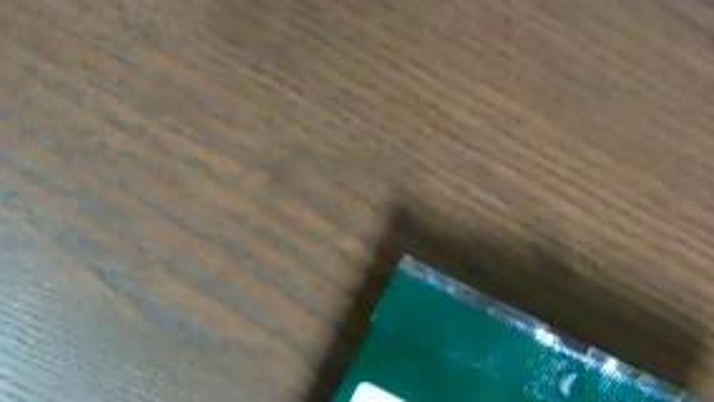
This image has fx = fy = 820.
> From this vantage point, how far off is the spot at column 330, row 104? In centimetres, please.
31.4 cm.
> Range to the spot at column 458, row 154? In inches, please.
13.0 in.
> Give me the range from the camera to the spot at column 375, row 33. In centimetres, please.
31.7 cm.
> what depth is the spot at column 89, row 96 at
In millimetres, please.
288 mm.
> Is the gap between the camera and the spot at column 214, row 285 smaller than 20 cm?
Nope.
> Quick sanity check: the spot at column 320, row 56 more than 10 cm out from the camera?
Yep.
